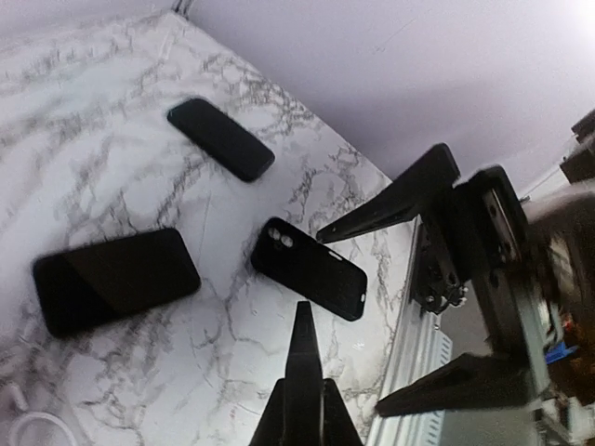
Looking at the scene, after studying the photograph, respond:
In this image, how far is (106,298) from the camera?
0.218 meters

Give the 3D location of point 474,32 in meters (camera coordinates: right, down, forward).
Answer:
(0.320, -0.367, 0.447)

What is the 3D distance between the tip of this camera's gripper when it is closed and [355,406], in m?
0.254

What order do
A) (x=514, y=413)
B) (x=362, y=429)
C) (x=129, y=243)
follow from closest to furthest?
(x=129, y=243) < (x=362, y=429) < (x=514, y=413)

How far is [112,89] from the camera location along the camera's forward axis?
0.341m

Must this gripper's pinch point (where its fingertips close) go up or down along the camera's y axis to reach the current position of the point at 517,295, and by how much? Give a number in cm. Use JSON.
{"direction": "up", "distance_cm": 2.3}

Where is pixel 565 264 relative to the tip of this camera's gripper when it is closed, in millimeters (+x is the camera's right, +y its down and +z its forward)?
(83, -42, -17)

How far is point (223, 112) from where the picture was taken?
41.6cm

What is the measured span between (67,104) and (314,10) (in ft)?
1.613

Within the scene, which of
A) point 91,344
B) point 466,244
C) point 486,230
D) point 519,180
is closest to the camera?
point 486,230

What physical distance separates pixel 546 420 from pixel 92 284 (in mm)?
909

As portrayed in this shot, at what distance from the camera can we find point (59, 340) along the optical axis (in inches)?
7.22

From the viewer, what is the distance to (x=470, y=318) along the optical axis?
525 millimetres

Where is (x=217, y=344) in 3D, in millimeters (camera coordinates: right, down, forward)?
(-77, 102, 261)

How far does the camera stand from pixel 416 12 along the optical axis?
0.469 meters

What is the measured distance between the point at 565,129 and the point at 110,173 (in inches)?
30.66

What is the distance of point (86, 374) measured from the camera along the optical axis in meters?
0.184

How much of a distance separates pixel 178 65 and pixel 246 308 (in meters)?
0.408

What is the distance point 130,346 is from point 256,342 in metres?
0.117

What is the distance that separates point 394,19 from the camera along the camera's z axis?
1.612 feet

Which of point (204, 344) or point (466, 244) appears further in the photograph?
point (204, 344)

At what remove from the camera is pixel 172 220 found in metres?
0.302

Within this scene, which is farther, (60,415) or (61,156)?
(61,156)

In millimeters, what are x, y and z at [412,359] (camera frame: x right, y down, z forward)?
(148, 176, 385)

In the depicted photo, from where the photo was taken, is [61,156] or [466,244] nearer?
[466,244]

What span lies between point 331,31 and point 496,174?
0.560 metres

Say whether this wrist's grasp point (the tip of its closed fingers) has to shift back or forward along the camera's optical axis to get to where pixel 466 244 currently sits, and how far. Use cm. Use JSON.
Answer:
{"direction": "forward", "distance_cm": 7.4}
